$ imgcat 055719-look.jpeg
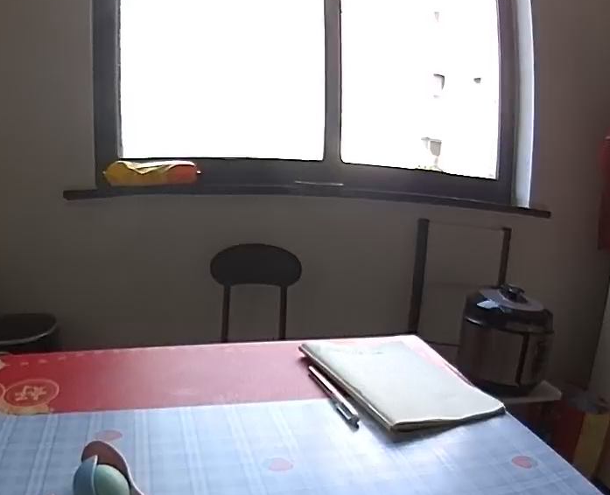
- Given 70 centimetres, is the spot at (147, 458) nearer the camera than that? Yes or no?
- yes
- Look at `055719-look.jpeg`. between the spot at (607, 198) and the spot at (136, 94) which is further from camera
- the spot at (607, 198)
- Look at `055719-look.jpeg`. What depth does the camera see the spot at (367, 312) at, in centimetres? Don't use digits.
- one hundred sixty-eight centimetres
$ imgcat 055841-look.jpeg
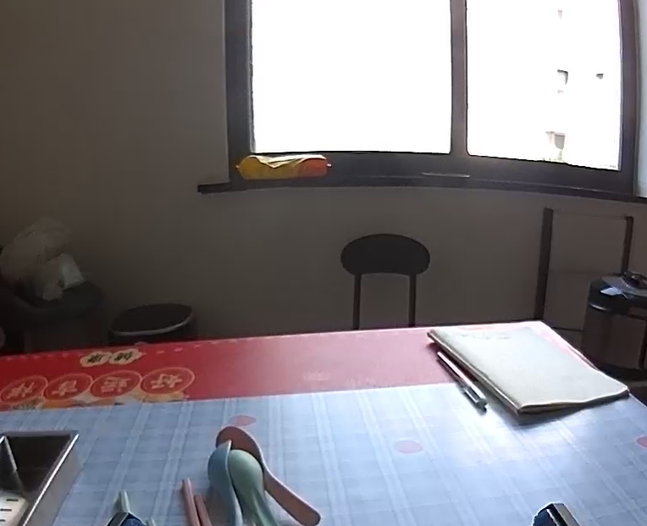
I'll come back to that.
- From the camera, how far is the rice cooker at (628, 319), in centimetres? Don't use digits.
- one hundred twenty-five centimetres
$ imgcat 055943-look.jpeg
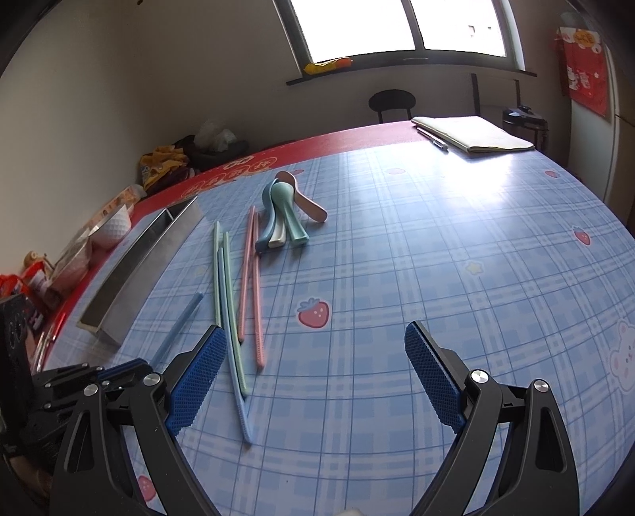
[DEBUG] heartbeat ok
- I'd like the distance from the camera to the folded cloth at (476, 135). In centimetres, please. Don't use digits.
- thirty-five centimetres
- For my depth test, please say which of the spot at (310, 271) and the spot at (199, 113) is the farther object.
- the spot at (199, 113)
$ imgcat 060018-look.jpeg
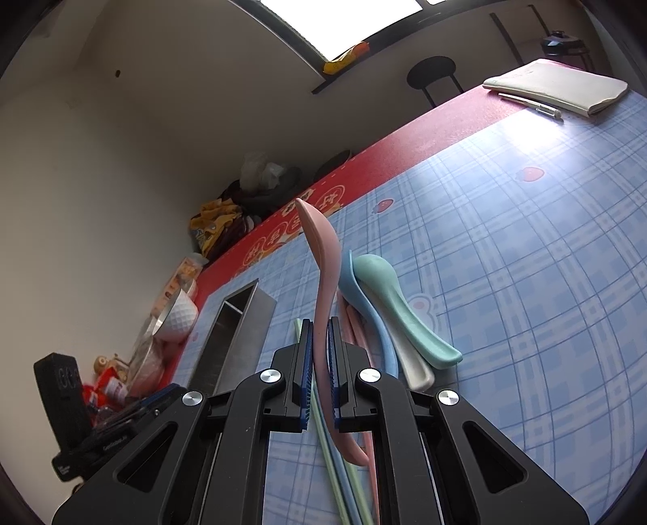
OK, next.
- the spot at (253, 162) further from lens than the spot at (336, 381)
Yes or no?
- yes
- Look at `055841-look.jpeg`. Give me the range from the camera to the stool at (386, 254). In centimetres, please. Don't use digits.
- one hundred forty-six centimetres
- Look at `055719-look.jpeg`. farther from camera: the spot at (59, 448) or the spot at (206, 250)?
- the spot at (206, 250)
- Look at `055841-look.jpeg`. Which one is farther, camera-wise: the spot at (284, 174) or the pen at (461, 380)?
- the spot at (284, 174)
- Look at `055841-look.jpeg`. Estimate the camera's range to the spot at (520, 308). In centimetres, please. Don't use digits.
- one hundred sixty-two centimetres
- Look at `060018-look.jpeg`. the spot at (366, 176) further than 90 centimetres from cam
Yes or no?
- no
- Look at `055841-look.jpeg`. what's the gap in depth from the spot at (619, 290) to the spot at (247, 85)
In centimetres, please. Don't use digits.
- twenty-three centimetres
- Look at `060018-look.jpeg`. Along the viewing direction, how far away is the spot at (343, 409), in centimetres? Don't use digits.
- seven centimetres
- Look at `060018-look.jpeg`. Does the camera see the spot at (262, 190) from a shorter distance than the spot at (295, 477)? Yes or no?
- no
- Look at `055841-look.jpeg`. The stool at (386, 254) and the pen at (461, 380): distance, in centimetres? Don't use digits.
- eighty-six centimetres
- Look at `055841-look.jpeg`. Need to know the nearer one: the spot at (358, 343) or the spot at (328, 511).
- the spot at (328, 511)
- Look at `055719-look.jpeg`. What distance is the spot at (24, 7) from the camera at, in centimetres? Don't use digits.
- one hundred twenty-seven centimetres
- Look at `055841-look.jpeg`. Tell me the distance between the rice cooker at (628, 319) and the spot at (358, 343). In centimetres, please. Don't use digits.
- ninety-two centimetres
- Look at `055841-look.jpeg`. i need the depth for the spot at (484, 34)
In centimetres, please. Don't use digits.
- one hundred sixty centimetres
